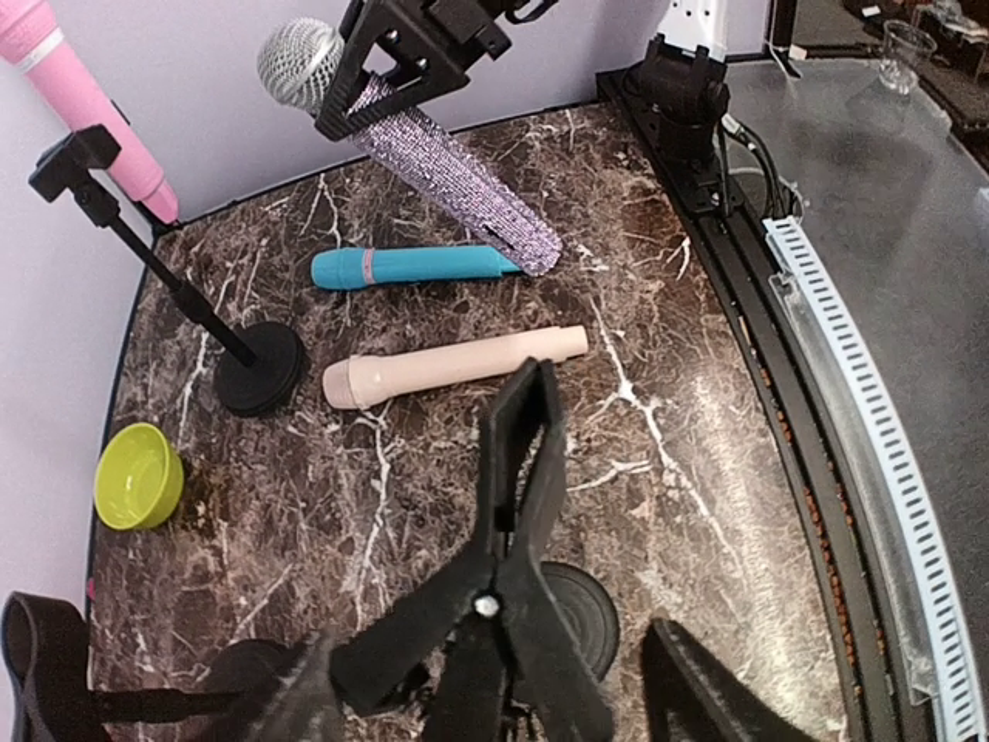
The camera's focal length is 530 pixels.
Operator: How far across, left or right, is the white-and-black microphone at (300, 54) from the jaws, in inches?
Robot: left by 3.8 inches
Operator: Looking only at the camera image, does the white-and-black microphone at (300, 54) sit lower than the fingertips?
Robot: no
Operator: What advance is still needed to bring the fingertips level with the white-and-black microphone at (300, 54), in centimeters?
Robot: 20.8 centimeters
